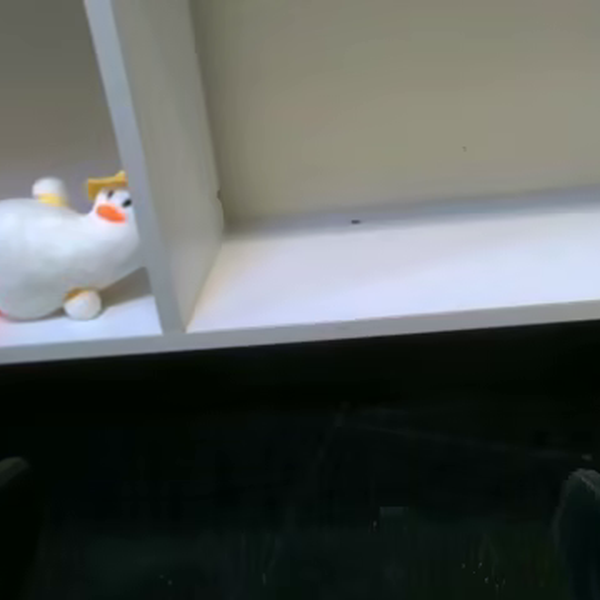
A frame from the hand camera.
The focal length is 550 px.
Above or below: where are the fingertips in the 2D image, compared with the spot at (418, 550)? Above
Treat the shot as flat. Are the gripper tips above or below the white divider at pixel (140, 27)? Below
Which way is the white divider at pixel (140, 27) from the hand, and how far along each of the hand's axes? Left: 3.5 inches, up: 2.6 inches, forward: 10.0 inches
